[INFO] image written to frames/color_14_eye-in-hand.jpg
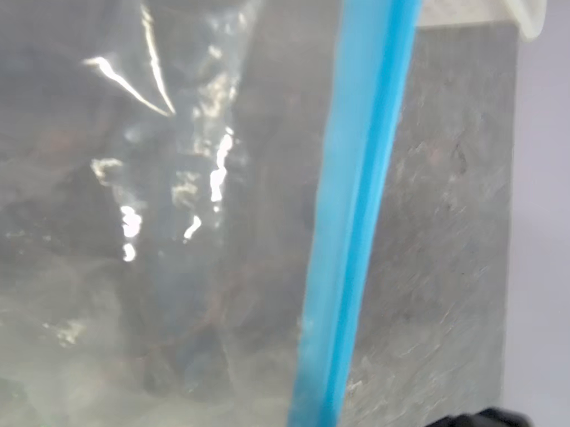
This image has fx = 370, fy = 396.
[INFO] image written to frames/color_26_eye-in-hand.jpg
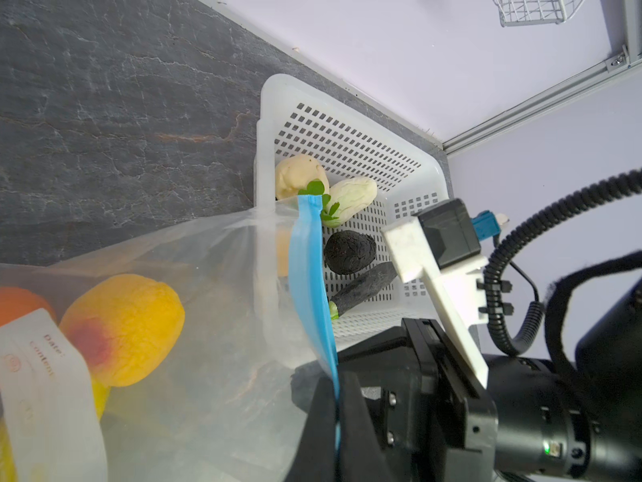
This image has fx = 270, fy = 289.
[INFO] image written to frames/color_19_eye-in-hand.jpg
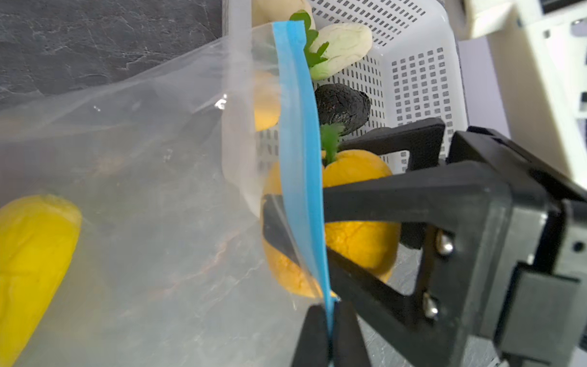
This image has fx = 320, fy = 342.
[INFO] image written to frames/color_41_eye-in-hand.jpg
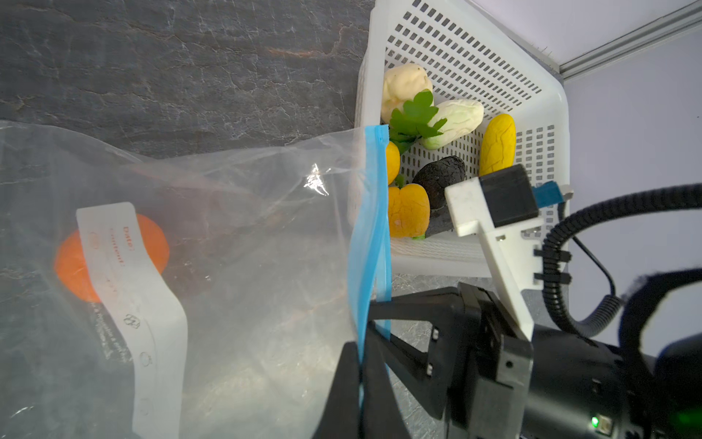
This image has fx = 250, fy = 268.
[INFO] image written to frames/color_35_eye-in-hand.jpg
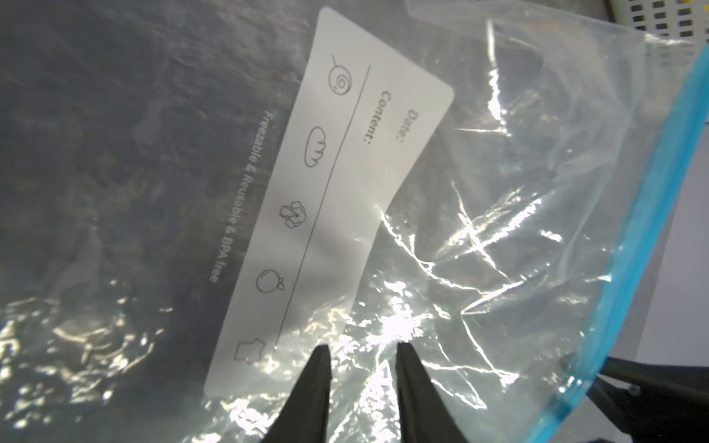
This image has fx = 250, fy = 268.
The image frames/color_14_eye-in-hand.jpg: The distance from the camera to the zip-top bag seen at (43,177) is 5.7 inches.
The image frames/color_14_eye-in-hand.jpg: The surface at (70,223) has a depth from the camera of 6.0 inches.
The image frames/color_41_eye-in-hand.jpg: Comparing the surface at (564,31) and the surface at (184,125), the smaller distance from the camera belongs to the surface at (184,125).
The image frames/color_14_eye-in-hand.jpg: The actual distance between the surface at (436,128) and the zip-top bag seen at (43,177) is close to 15.8 inches.
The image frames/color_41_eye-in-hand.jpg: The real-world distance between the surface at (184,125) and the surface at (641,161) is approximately 32.8 inches.
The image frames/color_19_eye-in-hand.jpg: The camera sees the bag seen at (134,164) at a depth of 10.7 inches.
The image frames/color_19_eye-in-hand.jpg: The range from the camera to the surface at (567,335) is 3.6 inches.
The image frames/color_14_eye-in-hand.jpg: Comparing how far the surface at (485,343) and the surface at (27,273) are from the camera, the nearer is the surface at (27,273).
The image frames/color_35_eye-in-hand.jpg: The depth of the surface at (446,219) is 5.7 inches.
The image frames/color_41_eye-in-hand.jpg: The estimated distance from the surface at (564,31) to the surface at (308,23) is 23.3 inches.
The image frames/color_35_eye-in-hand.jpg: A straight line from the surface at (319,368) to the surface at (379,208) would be 2.7 inches long.
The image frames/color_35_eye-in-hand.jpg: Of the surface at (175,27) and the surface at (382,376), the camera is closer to the surface at (175,27).
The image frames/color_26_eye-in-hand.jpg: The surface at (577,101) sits 23.0 inches from the camera.
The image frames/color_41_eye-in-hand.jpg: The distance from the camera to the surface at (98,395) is 7.4 inches.
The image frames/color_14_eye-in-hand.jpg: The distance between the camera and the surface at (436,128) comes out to 17.4 inches.
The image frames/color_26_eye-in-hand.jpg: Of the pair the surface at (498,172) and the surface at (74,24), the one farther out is the surface at (498,172).
